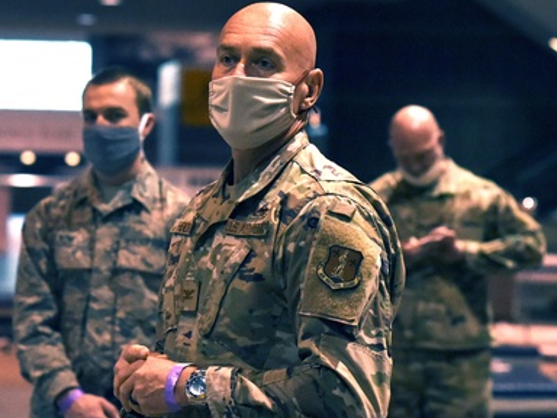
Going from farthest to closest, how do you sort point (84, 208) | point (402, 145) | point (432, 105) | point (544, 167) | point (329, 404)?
point (432, 105), point (544, 167), point (402, 145), point (84, 208), point (329, 404)

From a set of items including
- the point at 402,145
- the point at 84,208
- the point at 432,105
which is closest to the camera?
the point at 84,208

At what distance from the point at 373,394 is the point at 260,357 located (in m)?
0.24

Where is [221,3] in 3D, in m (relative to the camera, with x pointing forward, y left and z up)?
(23.70, 0.76, 2.70)

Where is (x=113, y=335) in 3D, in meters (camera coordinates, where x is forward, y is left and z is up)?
(5.07, 0.46, -0.36)

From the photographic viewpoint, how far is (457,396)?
6924 millimetres

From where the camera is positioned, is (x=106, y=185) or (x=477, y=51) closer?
(x=106, y=185)

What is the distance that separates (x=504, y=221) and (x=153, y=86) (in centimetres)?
2951

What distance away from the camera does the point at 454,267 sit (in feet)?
22.8

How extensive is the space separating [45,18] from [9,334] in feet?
42.2

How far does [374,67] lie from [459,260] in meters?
17.5

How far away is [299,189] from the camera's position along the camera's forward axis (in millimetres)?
3417

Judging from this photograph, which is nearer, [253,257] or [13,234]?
[253,257]

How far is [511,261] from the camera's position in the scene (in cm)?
710

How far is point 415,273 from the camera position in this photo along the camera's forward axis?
6971 mm

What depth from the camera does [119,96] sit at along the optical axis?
17.0 feet

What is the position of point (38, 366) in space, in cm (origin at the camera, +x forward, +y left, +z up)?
(501, 67, -44)

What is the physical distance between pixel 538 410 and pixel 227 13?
15.6 m

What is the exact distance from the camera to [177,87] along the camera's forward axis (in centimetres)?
2864

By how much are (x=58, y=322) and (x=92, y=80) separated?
0.73 metres

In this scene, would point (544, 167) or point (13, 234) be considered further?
point (13, 234)

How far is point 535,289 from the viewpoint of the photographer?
21359 millimetres

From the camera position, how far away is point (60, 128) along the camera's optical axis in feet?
102
